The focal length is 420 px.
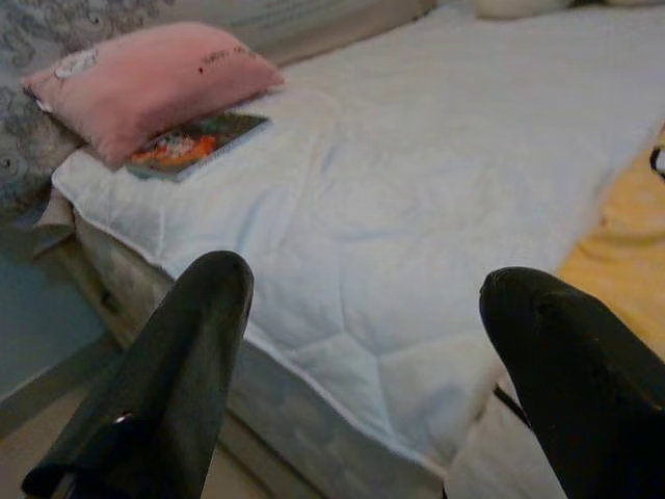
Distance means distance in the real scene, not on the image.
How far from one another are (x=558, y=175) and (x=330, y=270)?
0.24 meters

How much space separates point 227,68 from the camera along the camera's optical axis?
772 millimetres

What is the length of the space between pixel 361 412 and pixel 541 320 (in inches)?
9.38

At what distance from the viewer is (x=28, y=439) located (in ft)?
3.21

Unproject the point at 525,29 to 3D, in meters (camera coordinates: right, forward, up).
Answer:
(0.407, 0.883, 0.458)

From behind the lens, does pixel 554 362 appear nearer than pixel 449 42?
Yes

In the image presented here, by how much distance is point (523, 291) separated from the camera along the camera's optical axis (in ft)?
0.28

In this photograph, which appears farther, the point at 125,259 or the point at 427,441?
the point at 125,259

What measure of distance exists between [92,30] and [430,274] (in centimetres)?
85.0

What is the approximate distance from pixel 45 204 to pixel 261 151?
45.4 cm

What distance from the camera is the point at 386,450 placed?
0.28 m

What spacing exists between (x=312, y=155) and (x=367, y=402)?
34.6cm

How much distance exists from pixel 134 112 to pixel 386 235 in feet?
1.68

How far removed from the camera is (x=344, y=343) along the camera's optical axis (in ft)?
1.05

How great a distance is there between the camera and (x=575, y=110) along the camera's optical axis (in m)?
0.51

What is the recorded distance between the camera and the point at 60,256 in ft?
2.74

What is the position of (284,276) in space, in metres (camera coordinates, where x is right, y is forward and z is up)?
(-0.043, 0.381, -0.026)

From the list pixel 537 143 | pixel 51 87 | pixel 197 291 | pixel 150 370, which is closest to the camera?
pixel 150 370

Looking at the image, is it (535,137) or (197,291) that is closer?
(197,291)

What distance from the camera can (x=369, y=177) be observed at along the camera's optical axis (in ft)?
1.55

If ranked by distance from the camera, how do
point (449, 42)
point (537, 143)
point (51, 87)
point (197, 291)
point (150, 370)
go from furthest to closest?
point (449, 42)
point (51, 87)
point (537, 143)
point (197, 291)
point (150, 370)

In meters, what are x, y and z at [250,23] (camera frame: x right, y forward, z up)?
(-0.191, 0.990, 0.527)

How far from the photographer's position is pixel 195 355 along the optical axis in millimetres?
67
